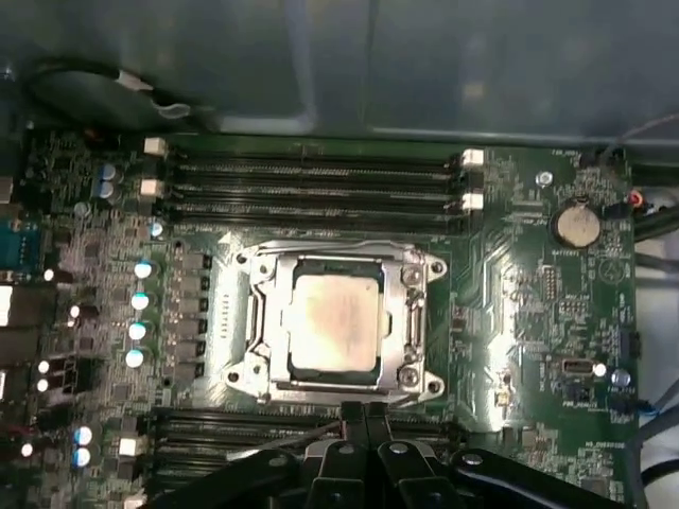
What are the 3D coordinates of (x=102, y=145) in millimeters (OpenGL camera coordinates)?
(-119, 58, -212)

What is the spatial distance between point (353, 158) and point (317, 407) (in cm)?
12.0

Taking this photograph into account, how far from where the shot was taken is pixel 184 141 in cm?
21.0

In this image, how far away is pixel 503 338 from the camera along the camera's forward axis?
0.199 meters

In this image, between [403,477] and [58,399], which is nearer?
[403,477]

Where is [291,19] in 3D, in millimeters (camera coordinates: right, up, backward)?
(-14, 74, -129)

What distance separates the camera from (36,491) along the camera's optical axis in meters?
0.194

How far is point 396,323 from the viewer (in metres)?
0.193

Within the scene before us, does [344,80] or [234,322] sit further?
[234,322]

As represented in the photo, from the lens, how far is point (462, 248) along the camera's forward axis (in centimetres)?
20.3

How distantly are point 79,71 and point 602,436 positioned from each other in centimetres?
27.3

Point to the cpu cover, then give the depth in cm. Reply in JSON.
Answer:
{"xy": [411, 319], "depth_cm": 19.4}

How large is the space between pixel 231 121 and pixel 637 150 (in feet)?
0.662

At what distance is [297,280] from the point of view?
0.640ft

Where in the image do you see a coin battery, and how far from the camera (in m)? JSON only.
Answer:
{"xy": [578, 225], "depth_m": 0.198}

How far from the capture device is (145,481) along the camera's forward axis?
7.45 inches

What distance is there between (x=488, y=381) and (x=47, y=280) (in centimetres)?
21.5

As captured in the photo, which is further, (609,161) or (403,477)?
(609,161)

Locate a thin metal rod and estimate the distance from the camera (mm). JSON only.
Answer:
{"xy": [298, 438], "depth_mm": 190}

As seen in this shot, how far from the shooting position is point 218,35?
14.0 cm
